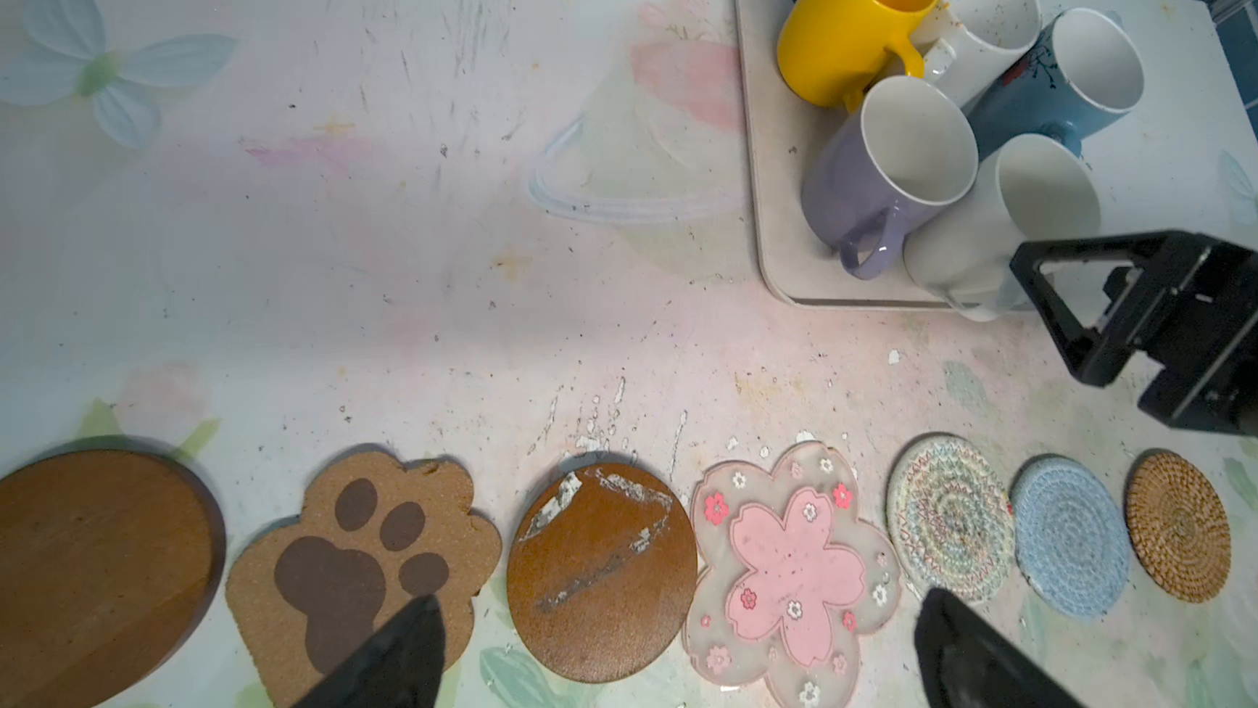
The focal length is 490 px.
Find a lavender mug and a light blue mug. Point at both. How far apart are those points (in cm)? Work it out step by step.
Lavender mug: pixel (925, 149), depth ≈ 34.3 cm
Light blue mug: pixel (1051, 101), depth ≈ 34.5 cm
Difference across the image ≈ 9.6 cm
Depth difference = 34.5 − 34.3 = 0.2 cm
Straight-line distance = √(difference across the image² + depth difference²) = √(9.6² + 0.2²) = 9.6 cm
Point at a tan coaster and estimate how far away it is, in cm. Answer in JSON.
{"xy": [1177, 518], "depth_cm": 40.4}
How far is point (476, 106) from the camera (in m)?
0.34
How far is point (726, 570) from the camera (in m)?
0.31
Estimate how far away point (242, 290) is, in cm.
27.9
